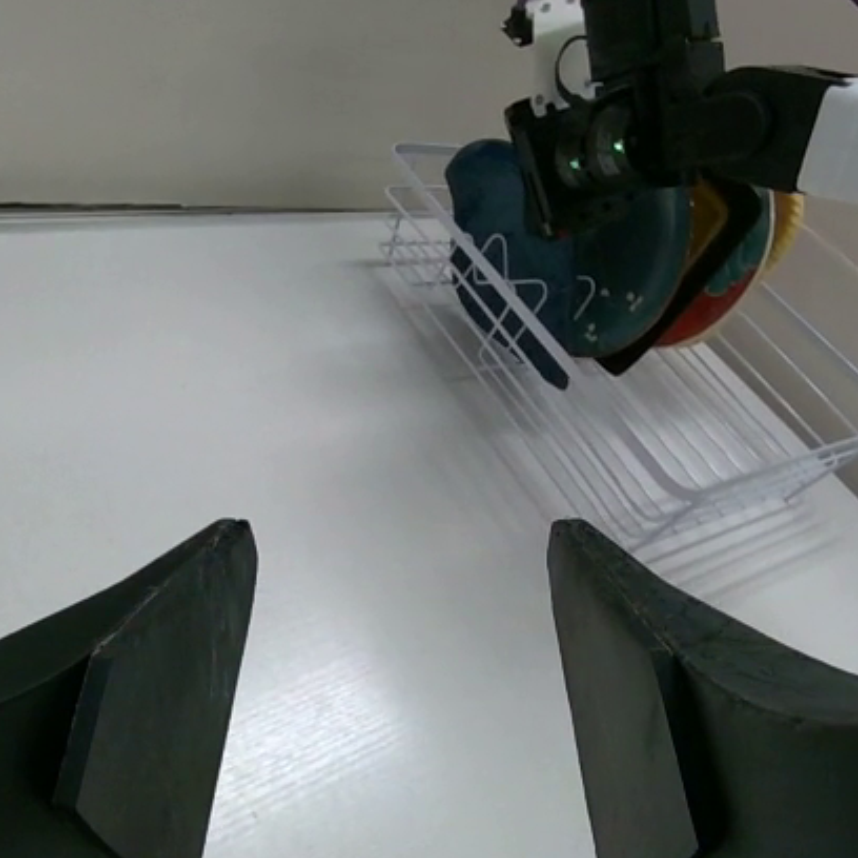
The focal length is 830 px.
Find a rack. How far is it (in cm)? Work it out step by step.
Pixel: (716, 430)
Endpoints: (397, 286), (824, 475)
Size in the image = √((824 - 397)² + (475 - 286)²) = 467 px
Physical size ≈ 42.5 cm
Distance = focal length · physical size / size in the image = 830 · 42.5 / 467 = 75.5 cm
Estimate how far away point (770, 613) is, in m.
0.64
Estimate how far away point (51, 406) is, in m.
0.53
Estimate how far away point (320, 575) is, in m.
0.52
